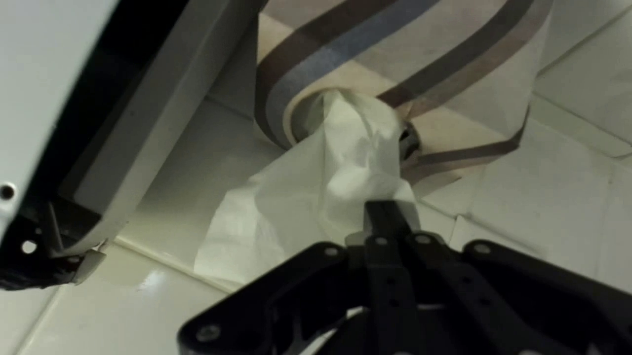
the white paper towel @ (350, 162) camera depth (millimetres): 155
can see the tissue box: yes
direct distance the spot at pixel (163, 91)–the spot at pixel (295, 219) (millimetres): 84
